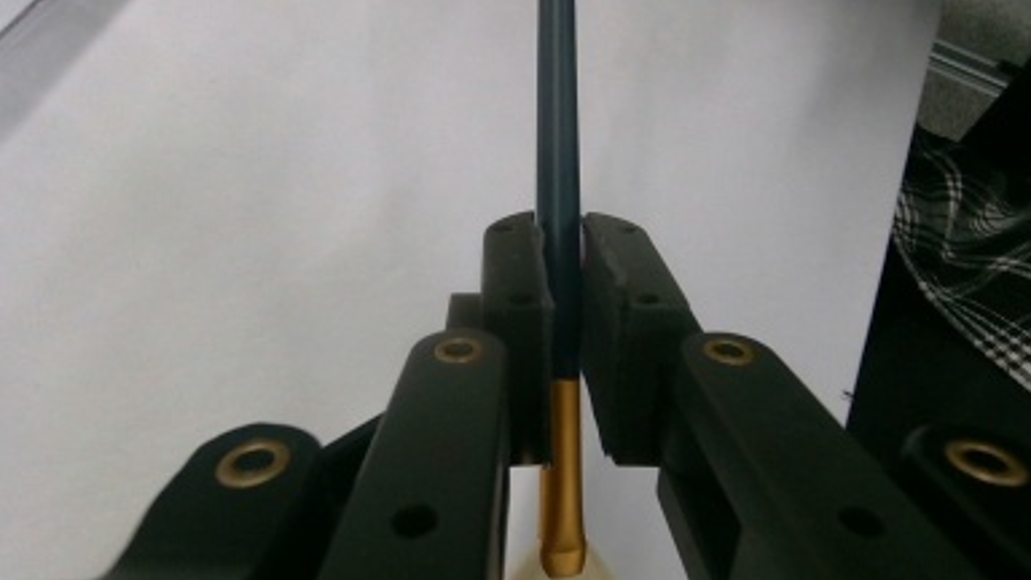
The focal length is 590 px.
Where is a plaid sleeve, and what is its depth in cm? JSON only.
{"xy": [997, 259], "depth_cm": 23.7}
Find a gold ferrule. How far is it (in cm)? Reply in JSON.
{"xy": [559, 506], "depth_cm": 10.0}
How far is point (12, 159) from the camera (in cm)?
18.5
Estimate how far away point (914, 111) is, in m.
0.234
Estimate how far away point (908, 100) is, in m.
0.235
